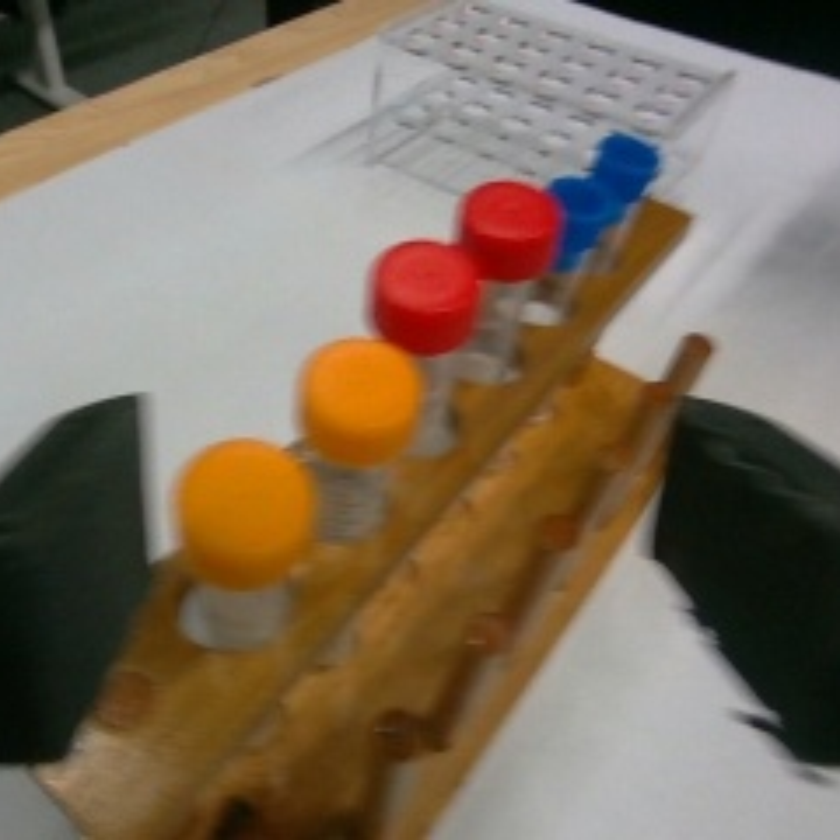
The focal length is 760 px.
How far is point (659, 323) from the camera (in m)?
0.340
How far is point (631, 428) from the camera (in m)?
0.212
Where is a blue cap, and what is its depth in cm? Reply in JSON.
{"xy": [628, 159], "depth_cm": 19.7}
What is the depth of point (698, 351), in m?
0.221
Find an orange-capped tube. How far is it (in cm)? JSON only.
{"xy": [362, 376], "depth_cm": 12.6}
